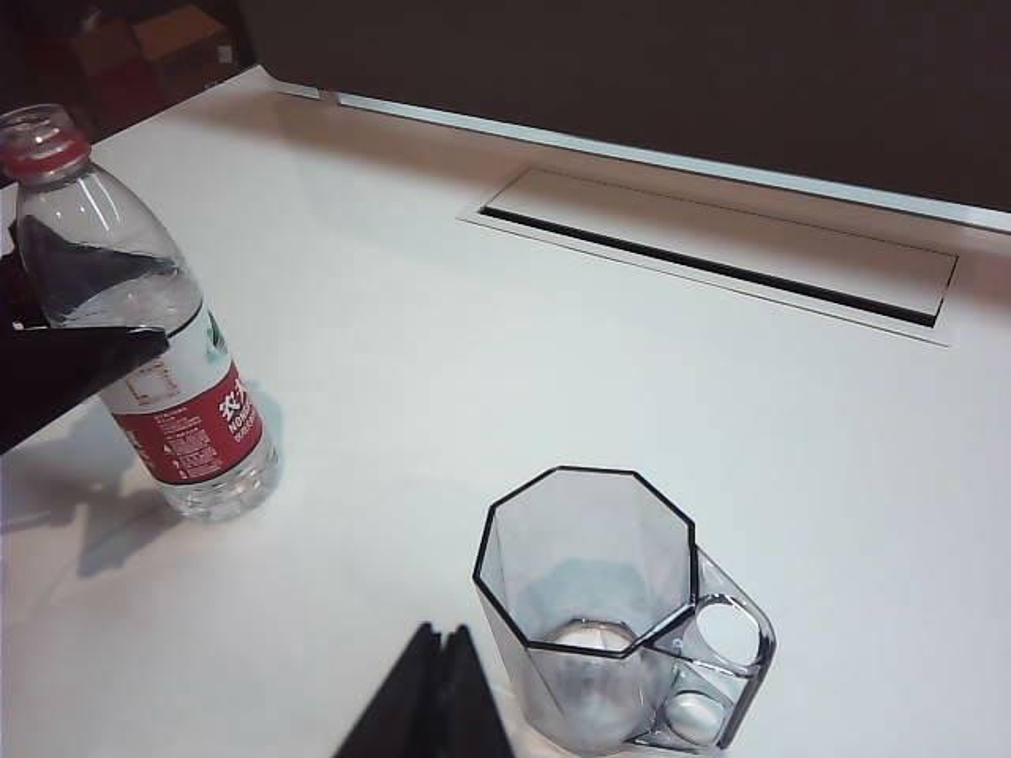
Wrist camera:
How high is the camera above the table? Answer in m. 0.320
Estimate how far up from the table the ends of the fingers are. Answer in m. 0.230
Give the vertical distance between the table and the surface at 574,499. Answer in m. 0.090
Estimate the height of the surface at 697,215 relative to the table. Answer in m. 0.000
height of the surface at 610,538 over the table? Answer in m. 0.066
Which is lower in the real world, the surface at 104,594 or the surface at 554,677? surface at 104,594
